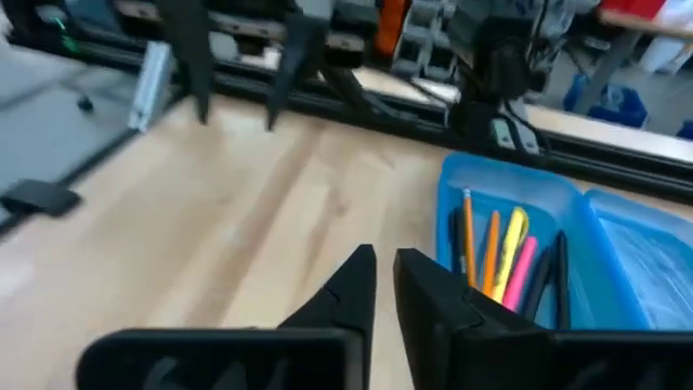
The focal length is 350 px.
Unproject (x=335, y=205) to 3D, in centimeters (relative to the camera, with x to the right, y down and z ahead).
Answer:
(-1.4, 0.9, 33.7)

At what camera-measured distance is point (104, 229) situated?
0.282m

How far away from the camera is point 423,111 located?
0.458 meters

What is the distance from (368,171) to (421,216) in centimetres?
7.9

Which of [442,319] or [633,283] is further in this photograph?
[633,283]

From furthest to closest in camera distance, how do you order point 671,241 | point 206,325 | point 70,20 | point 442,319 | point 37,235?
point 70,20, point 671,241, point 37,235, point 206,325, point 442,319

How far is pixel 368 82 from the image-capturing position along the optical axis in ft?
1.774

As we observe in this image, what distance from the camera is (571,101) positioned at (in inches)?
89.38

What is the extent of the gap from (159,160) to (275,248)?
16.4cm

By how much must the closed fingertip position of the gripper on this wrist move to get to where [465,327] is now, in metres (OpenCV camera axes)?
(0.009, 0.004, -0.051)

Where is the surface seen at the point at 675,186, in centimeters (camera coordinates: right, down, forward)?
(38.2, -1.0, 40.5)

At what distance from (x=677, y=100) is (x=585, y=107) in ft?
4.257

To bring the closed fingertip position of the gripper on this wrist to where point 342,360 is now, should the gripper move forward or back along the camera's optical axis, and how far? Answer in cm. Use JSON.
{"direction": "back", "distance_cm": 7.4}

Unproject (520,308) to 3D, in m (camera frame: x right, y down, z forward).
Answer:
(0.135, 0.089, 0.273)

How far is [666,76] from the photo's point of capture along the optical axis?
3.089 m

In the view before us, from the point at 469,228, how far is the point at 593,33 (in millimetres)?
2031

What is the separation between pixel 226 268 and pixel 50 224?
5.90 inches

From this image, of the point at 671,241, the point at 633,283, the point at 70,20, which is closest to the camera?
the point at 633,283

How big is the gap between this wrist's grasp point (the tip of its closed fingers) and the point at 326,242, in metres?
0.196

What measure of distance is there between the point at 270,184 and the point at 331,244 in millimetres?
93

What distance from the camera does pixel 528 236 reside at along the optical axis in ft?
1.070

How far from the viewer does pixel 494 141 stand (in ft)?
1.381

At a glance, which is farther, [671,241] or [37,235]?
[671,241]

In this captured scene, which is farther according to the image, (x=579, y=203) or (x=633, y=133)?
(x=633, y=133)

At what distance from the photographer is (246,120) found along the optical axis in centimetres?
42.3

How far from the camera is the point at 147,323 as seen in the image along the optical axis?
0.232m

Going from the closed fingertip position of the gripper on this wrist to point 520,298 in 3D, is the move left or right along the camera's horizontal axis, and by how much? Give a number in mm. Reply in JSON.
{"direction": "right", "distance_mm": 127}
